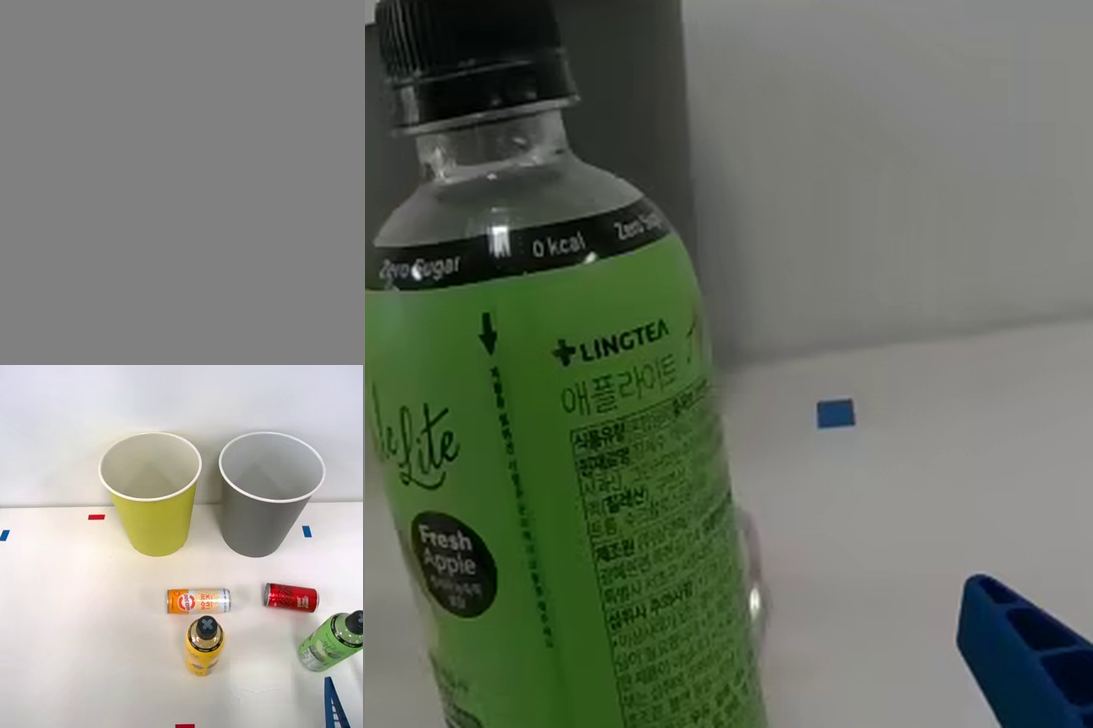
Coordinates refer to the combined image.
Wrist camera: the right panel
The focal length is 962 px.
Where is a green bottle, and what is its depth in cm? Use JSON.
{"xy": [551, 580], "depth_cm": 15.3}
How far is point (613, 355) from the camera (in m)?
0.148
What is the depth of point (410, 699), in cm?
32.4
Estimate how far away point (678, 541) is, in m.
0.160
